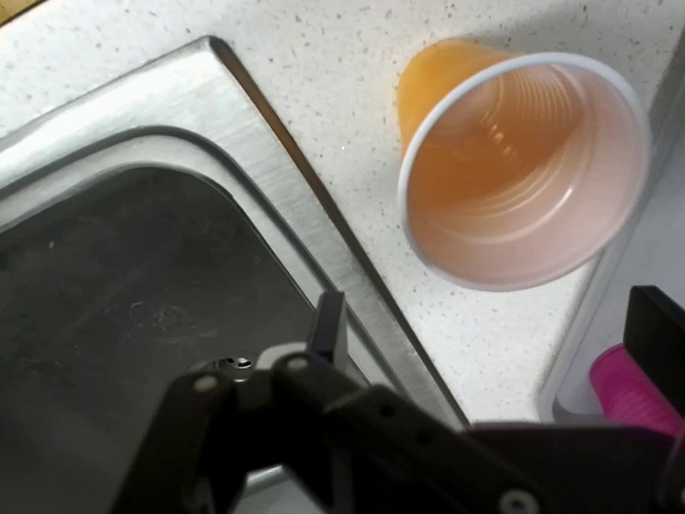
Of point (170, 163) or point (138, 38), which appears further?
point (170, 163)

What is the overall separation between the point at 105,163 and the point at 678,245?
36.6 cm

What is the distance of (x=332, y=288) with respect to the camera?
13.53 inches

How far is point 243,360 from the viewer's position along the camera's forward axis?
0.56 m

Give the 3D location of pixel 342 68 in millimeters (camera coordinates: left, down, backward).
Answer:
(0, -97, -268)

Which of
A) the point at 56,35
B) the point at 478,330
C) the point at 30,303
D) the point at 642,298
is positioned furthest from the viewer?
the point at 30,303

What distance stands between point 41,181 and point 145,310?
0.23 meters

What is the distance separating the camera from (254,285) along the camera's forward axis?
1.643 feet

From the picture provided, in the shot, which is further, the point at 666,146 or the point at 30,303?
the point at 30,303

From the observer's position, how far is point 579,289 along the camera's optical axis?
362mm

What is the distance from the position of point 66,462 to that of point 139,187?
0.36m

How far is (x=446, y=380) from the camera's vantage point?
0.40 m

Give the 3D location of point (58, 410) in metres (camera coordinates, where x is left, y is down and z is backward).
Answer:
(0.293, 0.159, -0.570)

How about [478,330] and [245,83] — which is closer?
[245,83]

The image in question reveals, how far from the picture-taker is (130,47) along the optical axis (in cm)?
25.9

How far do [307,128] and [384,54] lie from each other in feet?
0.19

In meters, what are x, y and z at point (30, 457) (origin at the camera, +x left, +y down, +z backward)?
(0.336, 0.217, -0.600)

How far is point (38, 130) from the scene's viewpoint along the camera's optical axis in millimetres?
276

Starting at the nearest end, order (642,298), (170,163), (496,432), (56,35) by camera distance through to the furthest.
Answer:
(496,432) < (642,298) < (56,35) < (170,163)

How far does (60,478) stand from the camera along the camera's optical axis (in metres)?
0.62

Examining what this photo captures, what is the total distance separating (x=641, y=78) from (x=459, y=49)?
0.13m

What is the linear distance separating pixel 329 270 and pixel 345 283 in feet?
0.05

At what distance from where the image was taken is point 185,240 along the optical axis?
466 mm
